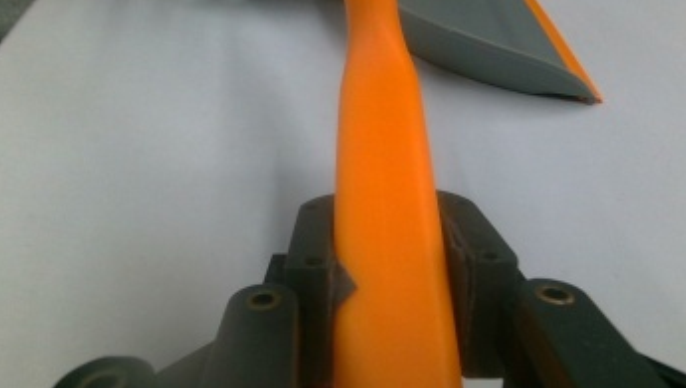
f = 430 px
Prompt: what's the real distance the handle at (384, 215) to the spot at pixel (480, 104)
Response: Roughly 16.2 cm.

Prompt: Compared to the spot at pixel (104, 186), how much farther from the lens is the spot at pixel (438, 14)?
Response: Roughly 11.5 cm.

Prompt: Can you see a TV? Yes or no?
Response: No.

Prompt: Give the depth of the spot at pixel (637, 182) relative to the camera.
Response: Roughly 20.1 cm.

